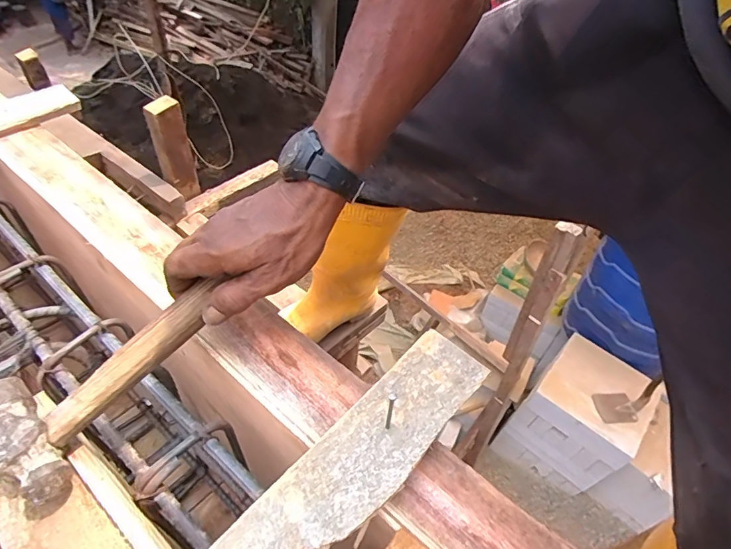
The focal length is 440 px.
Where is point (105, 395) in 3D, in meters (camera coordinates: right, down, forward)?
(-0.177, 0.082, 0.302)

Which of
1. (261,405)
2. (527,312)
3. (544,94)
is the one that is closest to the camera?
(261,405)

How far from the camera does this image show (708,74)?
313 mm

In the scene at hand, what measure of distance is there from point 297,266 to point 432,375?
134mm

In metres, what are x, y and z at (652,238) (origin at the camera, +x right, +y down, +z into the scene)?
(0.208, -0.026, 0.321)

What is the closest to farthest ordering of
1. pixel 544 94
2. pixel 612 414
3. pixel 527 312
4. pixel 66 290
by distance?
pixel 544 94 → pixel 66 290 → pixel 527 312 → pixel 612 414

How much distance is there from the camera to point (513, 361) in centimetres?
243.3

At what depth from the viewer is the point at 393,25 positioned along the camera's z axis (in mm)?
300

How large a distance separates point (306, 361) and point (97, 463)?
16.0cm

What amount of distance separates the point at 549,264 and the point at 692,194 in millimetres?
1843

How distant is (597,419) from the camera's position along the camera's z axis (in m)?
2.49

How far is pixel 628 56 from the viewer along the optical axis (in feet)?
1.13

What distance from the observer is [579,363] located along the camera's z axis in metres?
2.64

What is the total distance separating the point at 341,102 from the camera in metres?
0.31

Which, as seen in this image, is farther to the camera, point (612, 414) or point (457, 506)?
point (612, 414)

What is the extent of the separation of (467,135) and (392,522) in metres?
0.34

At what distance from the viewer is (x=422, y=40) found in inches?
12.06

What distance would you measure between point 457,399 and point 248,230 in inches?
7.74

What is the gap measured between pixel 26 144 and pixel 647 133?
67.2 centimetres

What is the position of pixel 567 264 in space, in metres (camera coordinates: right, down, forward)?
(0.906, -0.046, 1.996)

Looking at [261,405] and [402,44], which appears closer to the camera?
[402,44]

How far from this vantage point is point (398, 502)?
30.1cm

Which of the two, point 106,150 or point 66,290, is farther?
point 106,150
